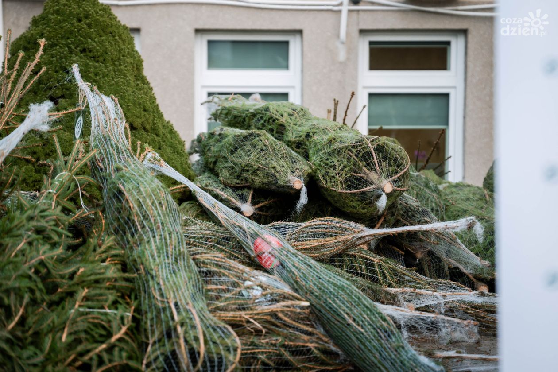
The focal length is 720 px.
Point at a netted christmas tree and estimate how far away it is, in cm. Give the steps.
Location: (329, 153)
Edges: (214, 98), (401, 193)
Size in pixels = sqrt((401 - 214)^2 + (193 - 98)^2) = 210 px
Actual size ≈ 109.1 cm
Distance from the camera = focal length * actual size / size in pixels = 720 * 109.1 / 210 = 374.1 cm
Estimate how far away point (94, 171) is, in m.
3.44
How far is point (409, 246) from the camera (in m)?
3.86
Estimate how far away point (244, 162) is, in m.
3.83
